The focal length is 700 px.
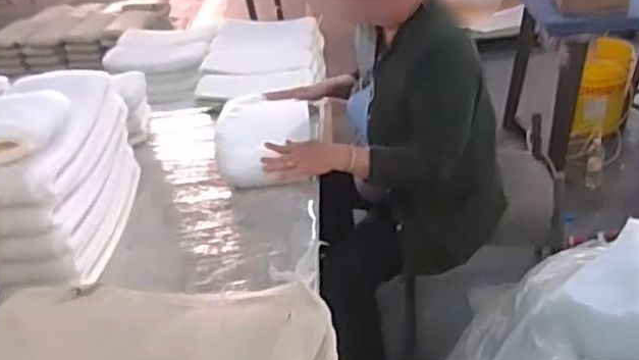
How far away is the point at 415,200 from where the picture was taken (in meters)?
1.802

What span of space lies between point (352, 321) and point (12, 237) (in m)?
0.952

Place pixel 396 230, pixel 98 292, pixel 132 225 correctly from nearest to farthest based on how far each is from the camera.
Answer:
pixel 98 292 < pixel 132 225 < pixel 396 230

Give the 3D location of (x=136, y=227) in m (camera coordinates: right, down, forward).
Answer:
(-0.382, 0.105, 1.530)

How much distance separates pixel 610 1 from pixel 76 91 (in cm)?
174.9

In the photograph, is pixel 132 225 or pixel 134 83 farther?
pixel 134 83

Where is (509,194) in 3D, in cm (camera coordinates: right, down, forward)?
(54.9, 4.0, 196.4)

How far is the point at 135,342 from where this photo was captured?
3.009 feet

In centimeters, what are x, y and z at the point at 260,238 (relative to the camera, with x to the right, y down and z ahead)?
(-11.5, 11.9, 142.6)

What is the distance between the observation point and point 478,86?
166.1 centimetres

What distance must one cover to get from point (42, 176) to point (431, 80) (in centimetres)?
89.8

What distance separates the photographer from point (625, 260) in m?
1.371

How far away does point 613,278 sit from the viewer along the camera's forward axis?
137.7 cm

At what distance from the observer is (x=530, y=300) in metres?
1.413

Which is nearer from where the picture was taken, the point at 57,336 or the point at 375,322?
the point at 57,336

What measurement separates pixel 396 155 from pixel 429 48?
0.932ft

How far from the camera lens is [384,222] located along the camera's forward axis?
1.850 metres

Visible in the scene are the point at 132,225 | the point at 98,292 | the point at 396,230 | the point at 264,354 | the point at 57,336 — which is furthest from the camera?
the point at 396,230

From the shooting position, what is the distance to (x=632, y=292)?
134.6 centimetres

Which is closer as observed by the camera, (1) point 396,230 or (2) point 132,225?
(2) point 132,225

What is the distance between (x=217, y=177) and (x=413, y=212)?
0.505 m

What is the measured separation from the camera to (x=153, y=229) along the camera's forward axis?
4.956 feet

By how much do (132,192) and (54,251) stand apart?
417 mm
